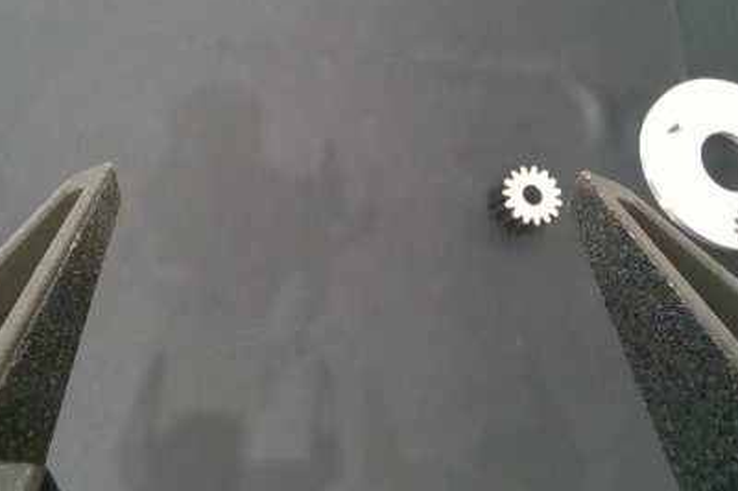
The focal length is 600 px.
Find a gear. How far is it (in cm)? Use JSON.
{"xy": [526, 203], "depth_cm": 40.7}
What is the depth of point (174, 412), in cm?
36.5
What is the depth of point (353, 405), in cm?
38.0
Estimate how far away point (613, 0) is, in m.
0.499
